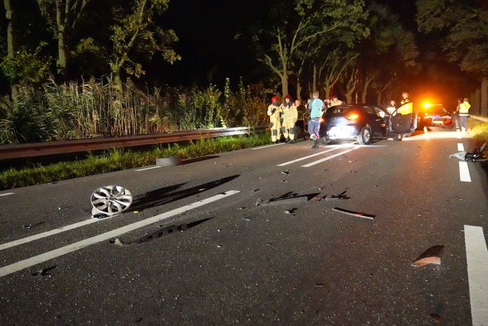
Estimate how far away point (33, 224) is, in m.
4.66
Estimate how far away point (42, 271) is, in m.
3.29
